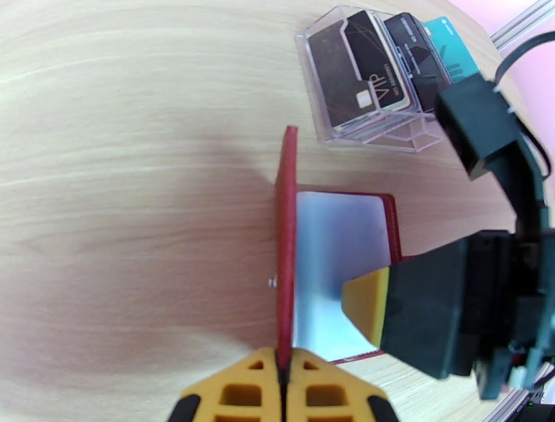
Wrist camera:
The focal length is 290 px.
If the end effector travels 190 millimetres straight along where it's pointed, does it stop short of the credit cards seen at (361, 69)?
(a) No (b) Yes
a
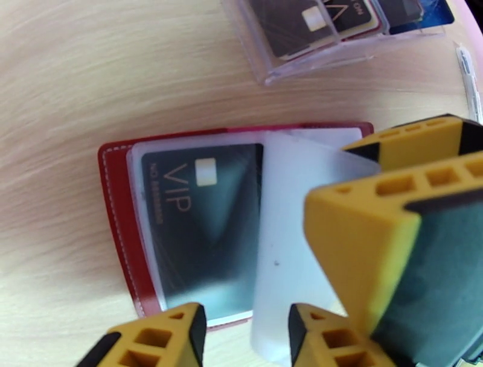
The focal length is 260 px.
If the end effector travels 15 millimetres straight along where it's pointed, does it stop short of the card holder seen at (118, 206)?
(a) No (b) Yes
b
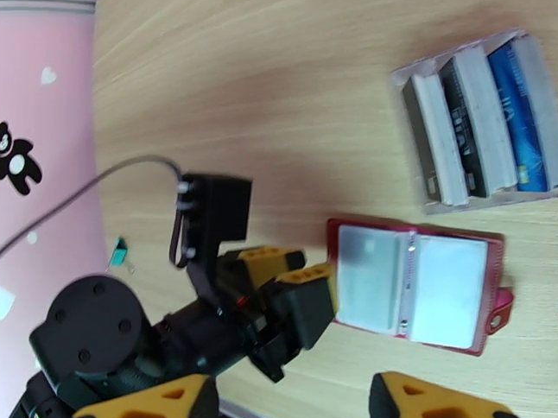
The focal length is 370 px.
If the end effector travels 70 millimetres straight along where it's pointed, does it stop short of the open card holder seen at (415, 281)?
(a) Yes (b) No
a
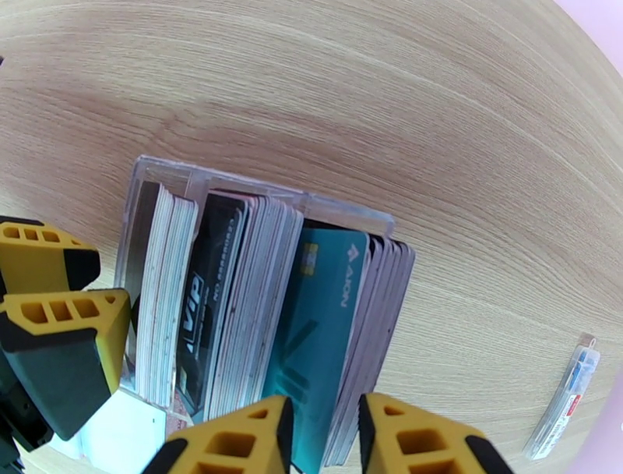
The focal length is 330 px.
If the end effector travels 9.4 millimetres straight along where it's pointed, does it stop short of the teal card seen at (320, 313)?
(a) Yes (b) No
a
